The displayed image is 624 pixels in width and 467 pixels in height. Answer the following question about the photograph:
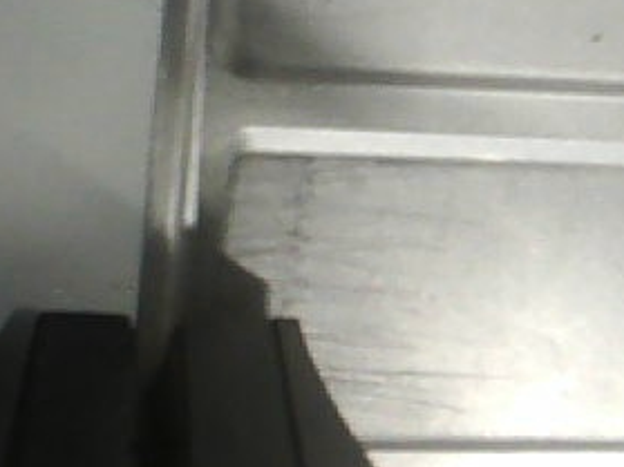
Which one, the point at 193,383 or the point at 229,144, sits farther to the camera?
the point at 229,144

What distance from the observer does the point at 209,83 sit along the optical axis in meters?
0.182

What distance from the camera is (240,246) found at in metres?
0.168

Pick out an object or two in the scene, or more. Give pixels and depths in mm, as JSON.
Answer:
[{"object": "tray", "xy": [560, 226], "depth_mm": 201}]

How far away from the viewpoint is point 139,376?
0.343 ft

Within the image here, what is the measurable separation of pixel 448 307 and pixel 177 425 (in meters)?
0.109

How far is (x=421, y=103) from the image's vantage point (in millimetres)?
194

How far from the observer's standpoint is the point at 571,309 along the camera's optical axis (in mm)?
205

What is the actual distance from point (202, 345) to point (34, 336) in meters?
0.017

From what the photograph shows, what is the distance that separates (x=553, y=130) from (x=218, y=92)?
0.055 meters

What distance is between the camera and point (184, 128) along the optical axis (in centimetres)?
14.7

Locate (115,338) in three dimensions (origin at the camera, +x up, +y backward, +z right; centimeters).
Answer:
(-1.0, -10.8, -1.9)

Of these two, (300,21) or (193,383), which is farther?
(300,21)

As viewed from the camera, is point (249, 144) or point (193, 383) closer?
point (193, 383)

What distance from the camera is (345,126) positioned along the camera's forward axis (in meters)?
0.191

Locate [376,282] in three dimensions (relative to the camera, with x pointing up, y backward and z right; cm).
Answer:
(-0.8, -19.4, 1.1)

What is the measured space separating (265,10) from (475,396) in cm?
7.5

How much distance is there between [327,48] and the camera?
0.621ft
